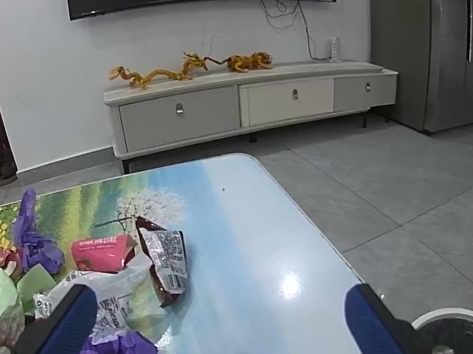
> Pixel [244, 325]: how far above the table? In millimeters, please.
approximately 0 millimeters
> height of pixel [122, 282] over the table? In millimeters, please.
approximately 46 millimeters
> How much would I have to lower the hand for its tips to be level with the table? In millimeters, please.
approximately 129 millimeters
